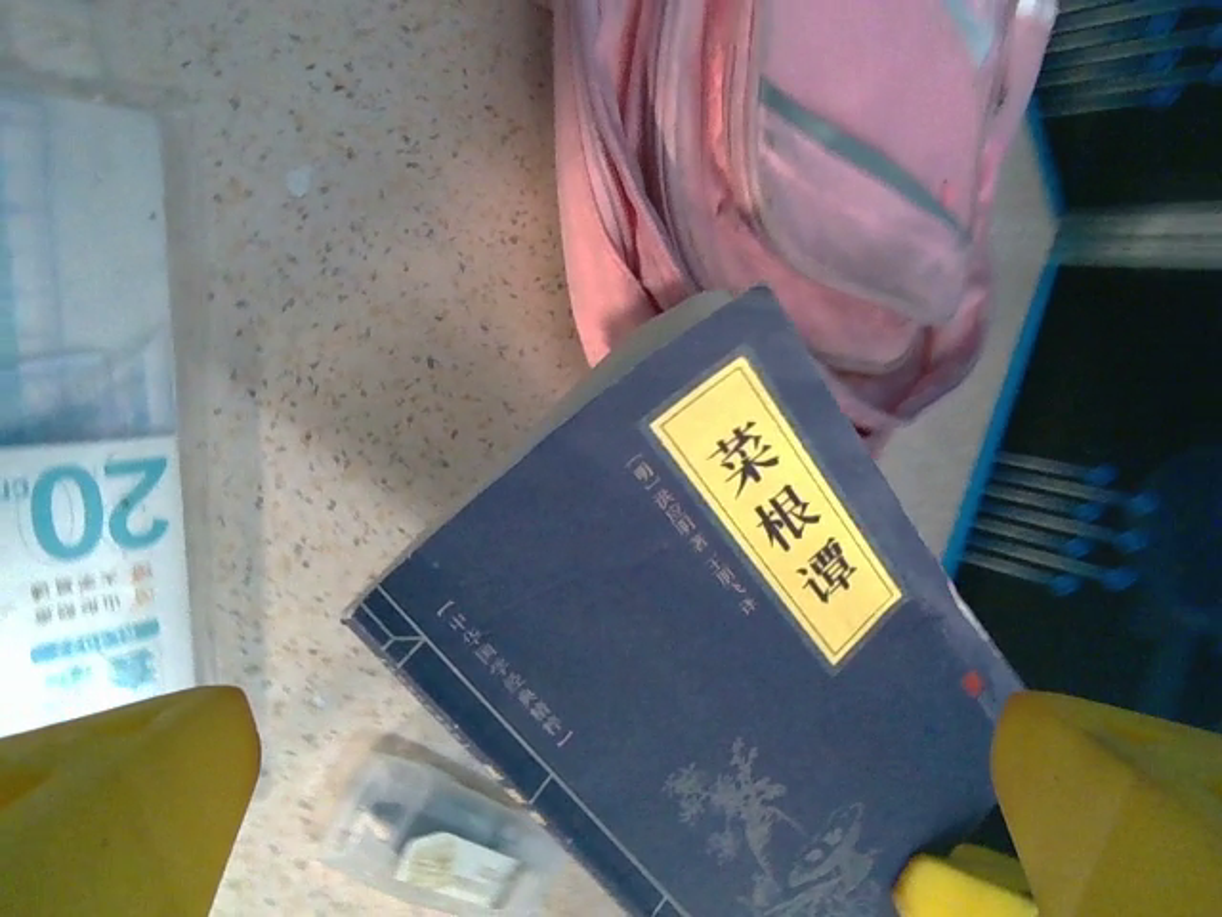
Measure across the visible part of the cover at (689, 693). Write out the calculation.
Actual span ≈ 12.9 cm
Endpoints: (549, 830), (895, 494)
Apparent span = √((895 − 549)² + (830 − 494)²) = 482 px
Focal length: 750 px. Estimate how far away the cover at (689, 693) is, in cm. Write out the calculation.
Distance = focal length × actual span / apparent span = 750 × 12.9 / 482 = 20.1 cm
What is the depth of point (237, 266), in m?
0.22
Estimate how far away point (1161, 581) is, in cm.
64.7
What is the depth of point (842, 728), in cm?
21.1
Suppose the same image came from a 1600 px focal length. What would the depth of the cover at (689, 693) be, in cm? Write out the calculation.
Distance = focal length × actual span / apparent span = 1600 × 12.9 / 482 = 42.8 cm
